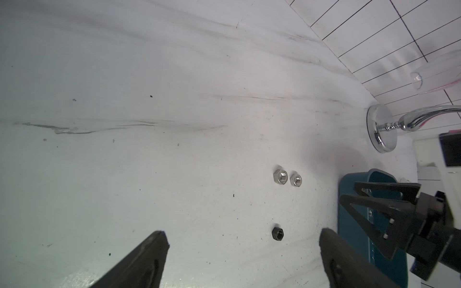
(1) In this wrist-cam shot, is the small silver nut at column 281, row 175 on the left or the right side of the fingers?
Solution: Right
(2) Looking down the gripper's axis, how far ahead of the tips is the small silver nut at column 281, row 175?
Solution: 187 mm
(3) How far to the side of the end effector does the black nut at column 277, row 232 lie?
Solution: Right 73 mm
